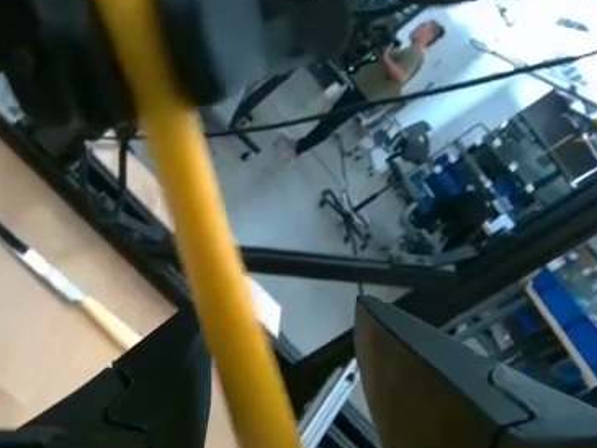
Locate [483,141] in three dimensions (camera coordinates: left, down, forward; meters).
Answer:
(-1.556, -0.706, 4.748)

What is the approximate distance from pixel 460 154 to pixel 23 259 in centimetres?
472.0

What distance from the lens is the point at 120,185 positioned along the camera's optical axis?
52.0cm

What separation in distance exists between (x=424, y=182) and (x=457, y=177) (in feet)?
0.891

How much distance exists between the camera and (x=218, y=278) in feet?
0.217

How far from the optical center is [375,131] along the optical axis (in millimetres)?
5004

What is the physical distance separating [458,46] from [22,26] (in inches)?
183.24

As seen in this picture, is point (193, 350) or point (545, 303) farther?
point (545, 303)

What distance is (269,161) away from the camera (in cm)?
412.8

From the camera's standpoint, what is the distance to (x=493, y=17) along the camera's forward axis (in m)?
4.319

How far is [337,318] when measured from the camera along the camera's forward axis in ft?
11.496

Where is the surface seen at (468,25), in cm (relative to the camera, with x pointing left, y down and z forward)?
(-131.9, -156.3, 434.5)

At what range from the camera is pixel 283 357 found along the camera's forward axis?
2.012ft

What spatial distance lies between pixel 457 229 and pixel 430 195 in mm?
371

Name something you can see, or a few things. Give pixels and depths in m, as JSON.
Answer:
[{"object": "handle", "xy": [242, 365], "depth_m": 0.070}]

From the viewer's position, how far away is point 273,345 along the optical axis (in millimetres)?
621

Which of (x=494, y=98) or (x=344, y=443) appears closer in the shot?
(x=344, y=443)

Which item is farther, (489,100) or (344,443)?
(489,100)
